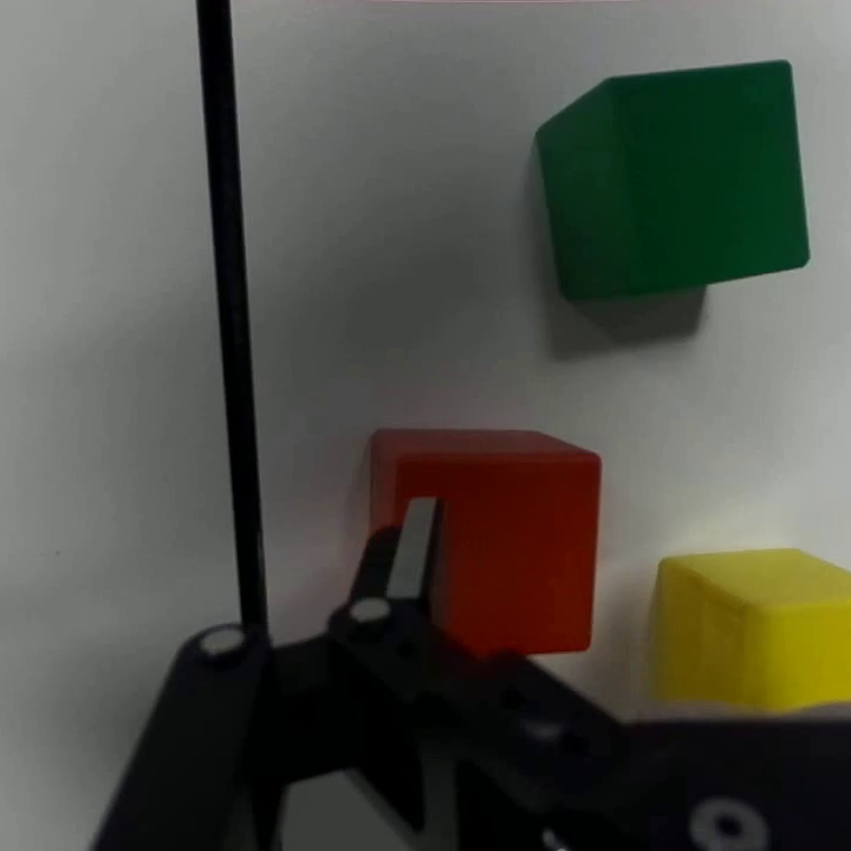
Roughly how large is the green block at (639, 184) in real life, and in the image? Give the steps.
True size ≈ 6.6 cm
Opposite edges: (546, 194), (800, 167)
Size in the image = √((800 − 546)² + (194 − 167)²) = 255 px
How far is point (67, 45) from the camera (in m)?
0.196
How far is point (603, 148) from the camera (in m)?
0.189
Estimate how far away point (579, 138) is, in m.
0.201
